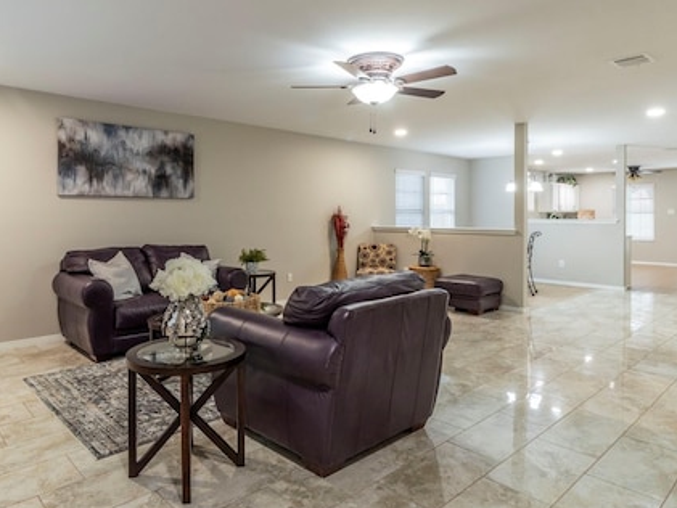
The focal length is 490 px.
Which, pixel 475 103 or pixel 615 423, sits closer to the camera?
pixel 615 423

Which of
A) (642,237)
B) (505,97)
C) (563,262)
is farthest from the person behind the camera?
(642,237)

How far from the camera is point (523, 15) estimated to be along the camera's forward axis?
10.2ft

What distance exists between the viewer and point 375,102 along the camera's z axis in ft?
12.4

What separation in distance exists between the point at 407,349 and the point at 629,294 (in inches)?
276

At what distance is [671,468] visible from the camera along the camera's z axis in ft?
9.08

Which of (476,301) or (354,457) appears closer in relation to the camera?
(354,457)

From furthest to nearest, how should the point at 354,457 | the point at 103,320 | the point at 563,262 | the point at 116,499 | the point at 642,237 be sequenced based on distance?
the point at 642,237
the point at 563,262
the point at 103,320
the point at 354,457
the point at 116,499

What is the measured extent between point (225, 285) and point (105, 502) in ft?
10.4

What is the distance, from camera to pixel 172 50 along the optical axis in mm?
3557

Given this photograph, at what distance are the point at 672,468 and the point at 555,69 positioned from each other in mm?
3109

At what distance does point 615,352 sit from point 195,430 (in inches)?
156

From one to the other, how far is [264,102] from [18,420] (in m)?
3.74

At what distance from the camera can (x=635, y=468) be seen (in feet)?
9.01

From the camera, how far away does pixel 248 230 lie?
666 centimetres

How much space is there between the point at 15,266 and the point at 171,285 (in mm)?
3245

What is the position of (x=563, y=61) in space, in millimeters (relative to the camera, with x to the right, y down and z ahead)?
(1809, -1567, 4121)

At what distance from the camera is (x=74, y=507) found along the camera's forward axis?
2.15 metres

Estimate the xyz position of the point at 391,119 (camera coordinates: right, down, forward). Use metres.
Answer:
(0.68, -1.79, 6.56)

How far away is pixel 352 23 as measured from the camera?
314 centimetres

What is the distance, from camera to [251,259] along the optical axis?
5532 millimetres

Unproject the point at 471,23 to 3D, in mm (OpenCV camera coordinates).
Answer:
(855, -1500, 3222)

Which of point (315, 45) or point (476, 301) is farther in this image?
point (476, 301)
